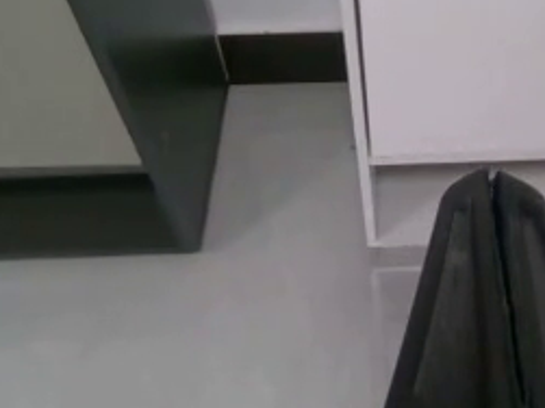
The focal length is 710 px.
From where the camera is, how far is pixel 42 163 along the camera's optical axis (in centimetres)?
70.6

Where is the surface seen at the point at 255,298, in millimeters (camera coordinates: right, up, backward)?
(-15, -100, -771)

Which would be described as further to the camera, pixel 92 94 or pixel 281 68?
pixel 281 68

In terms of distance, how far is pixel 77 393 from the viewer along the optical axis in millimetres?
744

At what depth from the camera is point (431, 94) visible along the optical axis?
59.8cm

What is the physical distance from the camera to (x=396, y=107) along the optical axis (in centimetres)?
61.4

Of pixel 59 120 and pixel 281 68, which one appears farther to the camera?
pixel 281 68

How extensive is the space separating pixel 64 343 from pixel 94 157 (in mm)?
209

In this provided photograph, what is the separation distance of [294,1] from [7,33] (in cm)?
37.1

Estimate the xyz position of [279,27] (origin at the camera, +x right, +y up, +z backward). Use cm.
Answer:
(1.2, 21.7, -90.1)

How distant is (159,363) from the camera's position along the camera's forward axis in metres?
0.747

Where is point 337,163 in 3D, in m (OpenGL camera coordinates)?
(0.081, 0.048, -0.862)

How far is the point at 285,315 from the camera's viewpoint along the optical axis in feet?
2.468

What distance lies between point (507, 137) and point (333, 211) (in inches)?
9.84

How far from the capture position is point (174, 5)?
770mm

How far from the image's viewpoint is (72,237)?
0.828m

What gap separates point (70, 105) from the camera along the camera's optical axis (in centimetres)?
64.7

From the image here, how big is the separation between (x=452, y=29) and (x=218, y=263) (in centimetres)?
38.4

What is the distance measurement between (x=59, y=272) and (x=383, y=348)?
364 millimetres

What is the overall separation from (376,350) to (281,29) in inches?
16.61
